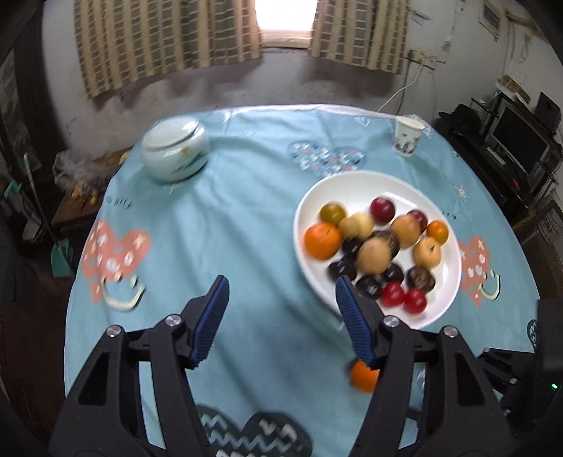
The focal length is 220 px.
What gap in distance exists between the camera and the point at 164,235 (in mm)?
280

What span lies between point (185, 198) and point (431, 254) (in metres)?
0.379

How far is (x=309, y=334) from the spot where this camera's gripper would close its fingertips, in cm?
12.4

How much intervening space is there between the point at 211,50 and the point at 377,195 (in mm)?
789

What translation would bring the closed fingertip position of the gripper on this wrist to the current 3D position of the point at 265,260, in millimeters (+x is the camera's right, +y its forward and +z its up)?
(-20, 134, -11)

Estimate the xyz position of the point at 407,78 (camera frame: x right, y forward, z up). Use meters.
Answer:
(0.671, 0.811, 0.773)

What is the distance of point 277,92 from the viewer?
35.47 inches

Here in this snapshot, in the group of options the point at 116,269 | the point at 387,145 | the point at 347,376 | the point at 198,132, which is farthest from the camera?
the point at 387,145

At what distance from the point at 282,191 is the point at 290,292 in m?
0.167

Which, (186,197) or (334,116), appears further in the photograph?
(334,116)

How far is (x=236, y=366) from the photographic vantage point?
0.612 feet

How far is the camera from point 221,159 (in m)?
0.392

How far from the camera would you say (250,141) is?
16.40 inches

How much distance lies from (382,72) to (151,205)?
1.147 meters

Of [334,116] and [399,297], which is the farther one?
[334,116]

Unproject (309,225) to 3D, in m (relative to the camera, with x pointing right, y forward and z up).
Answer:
(0.037, 0.281, -0.002)

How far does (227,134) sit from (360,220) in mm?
343

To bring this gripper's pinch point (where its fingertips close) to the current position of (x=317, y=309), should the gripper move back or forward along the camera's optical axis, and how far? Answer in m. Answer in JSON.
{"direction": "forward", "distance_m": 0.097}

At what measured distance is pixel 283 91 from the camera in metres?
0.899

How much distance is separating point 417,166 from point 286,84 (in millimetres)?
757

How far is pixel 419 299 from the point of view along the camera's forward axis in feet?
0.654

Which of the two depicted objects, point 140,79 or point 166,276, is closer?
point 166,276

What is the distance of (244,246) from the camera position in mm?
276

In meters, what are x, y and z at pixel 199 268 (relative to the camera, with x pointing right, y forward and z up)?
(-0.102, 0.252, -0.056)

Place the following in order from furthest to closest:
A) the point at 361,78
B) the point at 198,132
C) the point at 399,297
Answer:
the point at 361,78, the point at 198,132, the point at 399,297

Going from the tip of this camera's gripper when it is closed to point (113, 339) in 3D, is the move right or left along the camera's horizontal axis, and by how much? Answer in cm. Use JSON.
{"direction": "left", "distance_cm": 6.3}

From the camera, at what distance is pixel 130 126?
854 millimetres
